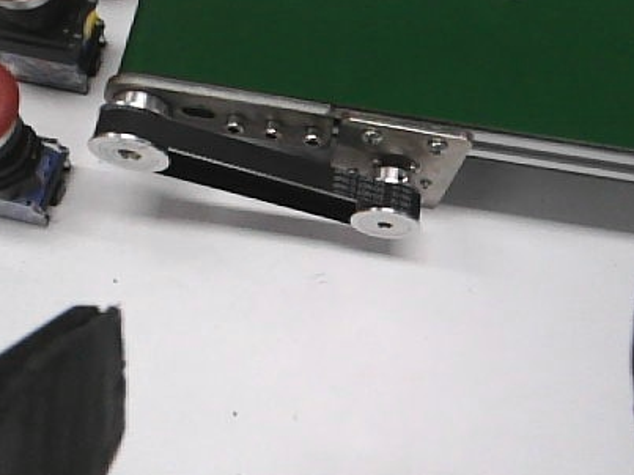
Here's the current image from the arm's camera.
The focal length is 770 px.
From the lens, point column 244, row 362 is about 31.2 centimetres away.
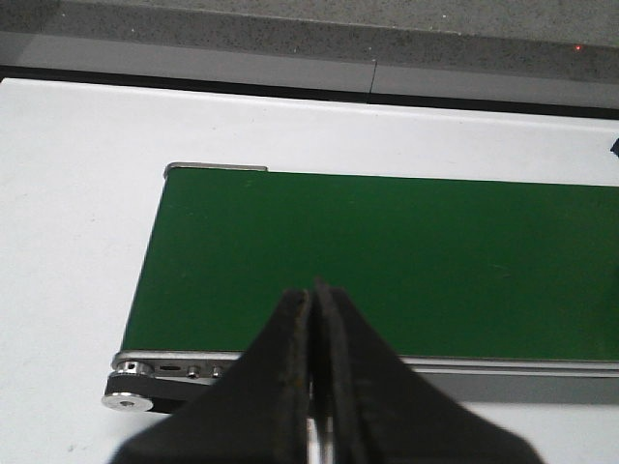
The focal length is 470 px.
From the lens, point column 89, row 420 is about 31.1 centimetres away.
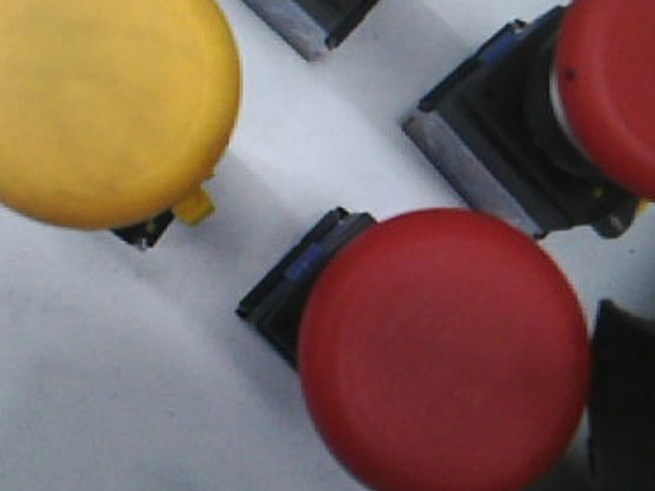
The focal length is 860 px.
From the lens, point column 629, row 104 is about 11.8 centimetres away.
